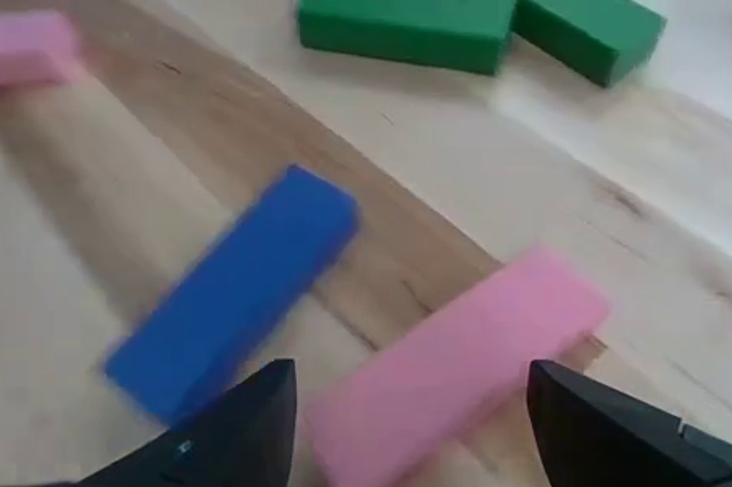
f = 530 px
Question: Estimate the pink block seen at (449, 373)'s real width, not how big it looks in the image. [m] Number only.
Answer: 0.025

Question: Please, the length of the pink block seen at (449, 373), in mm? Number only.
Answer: 76

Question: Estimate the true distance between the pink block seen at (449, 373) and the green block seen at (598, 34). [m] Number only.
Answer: 0.120

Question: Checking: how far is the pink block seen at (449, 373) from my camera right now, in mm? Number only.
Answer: 121

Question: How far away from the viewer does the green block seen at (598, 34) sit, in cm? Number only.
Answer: 16.3

